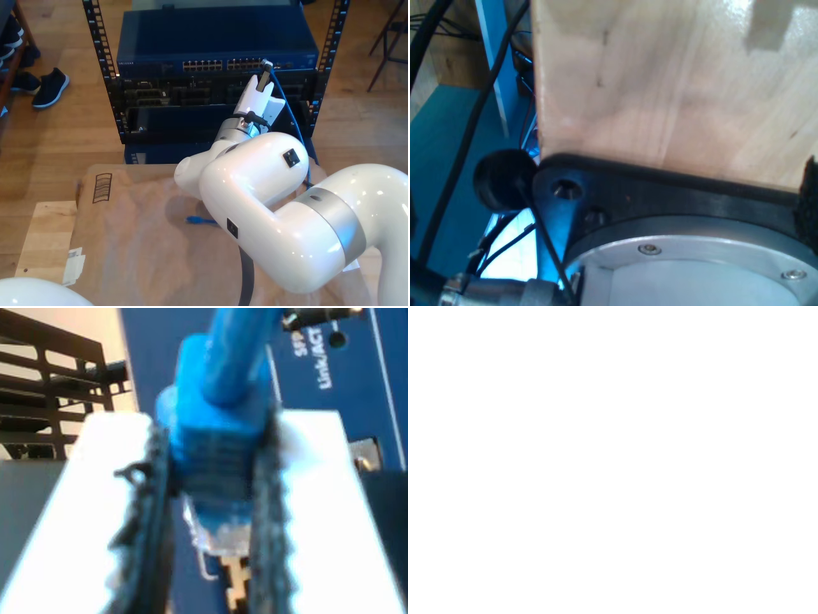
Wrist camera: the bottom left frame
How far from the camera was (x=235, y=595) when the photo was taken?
113 mm

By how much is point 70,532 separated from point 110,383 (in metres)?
0.502

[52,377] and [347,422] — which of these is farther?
[52,377]

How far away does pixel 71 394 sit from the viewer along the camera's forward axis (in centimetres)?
49.2

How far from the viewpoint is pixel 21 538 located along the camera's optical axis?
0.076m

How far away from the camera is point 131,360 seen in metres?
0.117

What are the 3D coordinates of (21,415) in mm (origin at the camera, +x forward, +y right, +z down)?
(419, -99, -25)

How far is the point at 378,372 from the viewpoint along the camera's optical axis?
0.107 m

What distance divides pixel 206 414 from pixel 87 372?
45.1 centimetres

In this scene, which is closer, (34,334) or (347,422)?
(347,422)

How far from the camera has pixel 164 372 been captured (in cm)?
11.5

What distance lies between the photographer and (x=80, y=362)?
0.520 metres

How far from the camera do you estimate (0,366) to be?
0.409m

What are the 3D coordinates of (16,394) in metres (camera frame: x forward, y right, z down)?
(0.418, -0.102, -0.036)

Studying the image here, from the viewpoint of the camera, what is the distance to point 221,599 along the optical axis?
114 millimetres

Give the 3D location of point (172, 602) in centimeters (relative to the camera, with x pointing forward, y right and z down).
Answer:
(11.6, -0.5, 2.1)

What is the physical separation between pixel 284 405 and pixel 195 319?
0.062 feet
